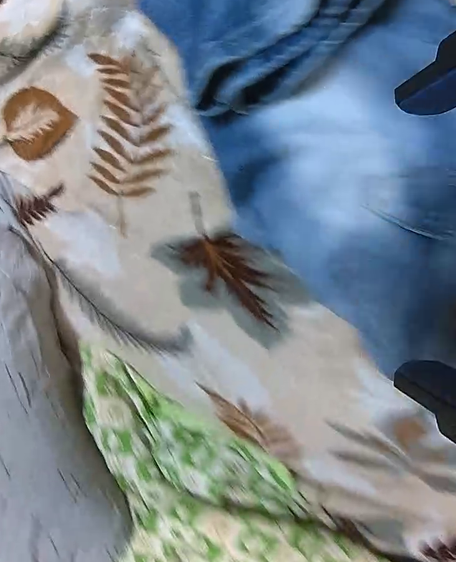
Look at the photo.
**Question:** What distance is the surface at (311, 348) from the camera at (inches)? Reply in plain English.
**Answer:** Close to 13.2 inches.

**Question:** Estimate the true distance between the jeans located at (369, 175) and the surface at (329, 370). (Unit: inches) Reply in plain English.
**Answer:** My estimate is 7.4 inches.

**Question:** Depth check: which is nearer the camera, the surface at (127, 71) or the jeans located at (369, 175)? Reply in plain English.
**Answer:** It looks like the jeans located at (369, 175) is nearer.

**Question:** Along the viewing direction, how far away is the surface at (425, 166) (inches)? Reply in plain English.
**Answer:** The depth is 8.1 inches.

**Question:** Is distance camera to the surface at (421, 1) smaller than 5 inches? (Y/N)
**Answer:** N

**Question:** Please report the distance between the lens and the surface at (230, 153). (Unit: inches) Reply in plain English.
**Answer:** It's roughly 9.9 inches from the lens.

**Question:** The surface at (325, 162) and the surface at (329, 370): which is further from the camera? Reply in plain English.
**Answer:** The surface at (329, 370), it's more distant.

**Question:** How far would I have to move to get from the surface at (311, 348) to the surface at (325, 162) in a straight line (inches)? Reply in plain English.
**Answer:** Looks like 6.8 inches.

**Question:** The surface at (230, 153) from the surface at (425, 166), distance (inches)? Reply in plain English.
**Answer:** Somewhere around 5.1 inches.

